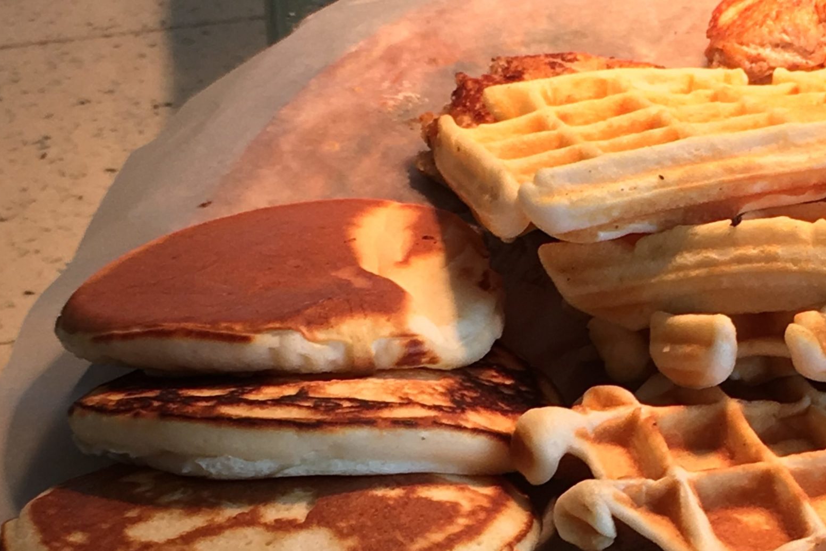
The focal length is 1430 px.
### If you measured the pancake seen at (316, 423) with a tape, what would you get along its longest side?
97 mm

### How far from the pancake seen at (316, 423) is the waffle seen at (693, 141)?
99 mm

### Range to the pancake seen at (316, 423)?
278 mm

### Depth estimate for the waffle seen at (693, 141), please.
301 mm

